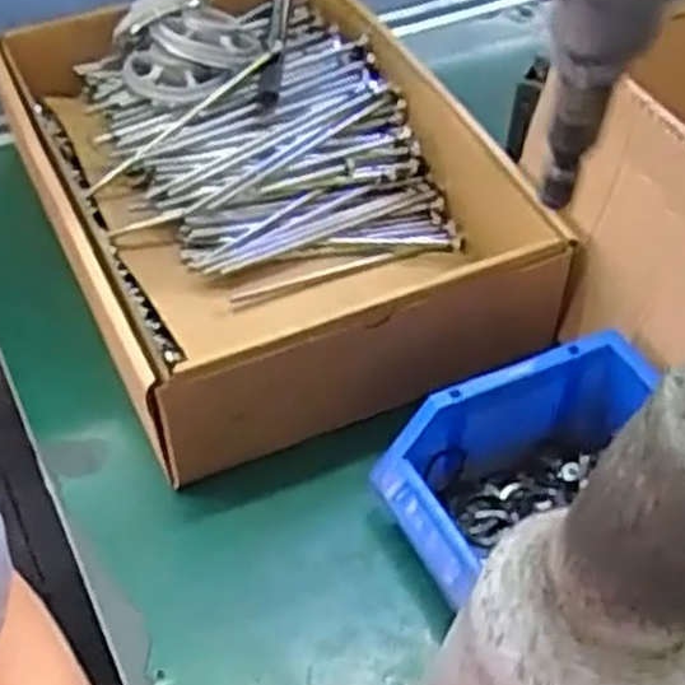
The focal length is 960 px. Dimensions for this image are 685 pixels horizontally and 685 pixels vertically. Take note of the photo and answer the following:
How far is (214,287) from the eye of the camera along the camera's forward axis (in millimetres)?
603

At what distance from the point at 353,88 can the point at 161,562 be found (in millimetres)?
372

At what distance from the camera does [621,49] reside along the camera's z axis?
1.067 feet

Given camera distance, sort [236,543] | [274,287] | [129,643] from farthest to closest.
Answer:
1. [274,287]
2. [236,543]
3. [129,643]

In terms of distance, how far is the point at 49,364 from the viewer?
0.643 meters

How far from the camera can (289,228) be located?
2.110 feet

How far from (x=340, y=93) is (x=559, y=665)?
570 millimetres

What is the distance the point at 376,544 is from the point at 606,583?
36.7 centimetres

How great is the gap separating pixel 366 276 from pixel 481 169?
104 millimetres

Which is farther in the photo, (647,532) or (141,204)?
(141,204)

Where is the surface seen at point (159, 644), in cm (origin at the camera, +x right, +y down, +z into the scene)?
(-9.5, 15.7, 48.3)

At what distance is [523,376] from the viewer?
0.532 metres

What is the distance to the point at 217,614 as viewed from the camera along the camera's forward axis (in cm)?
49.8

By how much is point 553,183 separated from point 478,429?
0.642 ft

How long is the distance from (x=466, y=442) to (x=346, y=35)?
1.147 ft

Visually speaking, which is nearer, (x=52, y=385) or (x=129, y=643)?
(x=129, y=643)

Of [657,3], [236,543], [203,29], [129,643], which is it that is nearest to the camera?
[657,3]

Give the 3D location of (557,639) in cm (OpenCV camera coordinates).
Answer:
(4.3, 6.0, 19.0)

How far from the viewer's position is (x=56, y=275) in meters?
0.682

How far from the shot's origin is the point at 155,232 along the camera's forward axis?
639mm

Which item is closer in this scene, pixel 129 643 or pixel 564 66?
pixel 564 66

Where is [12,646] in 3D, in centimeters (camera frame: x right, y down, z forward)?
(-12.0, 11.0, 33.4)

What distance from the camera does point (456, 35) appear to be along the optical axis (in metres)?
0.927
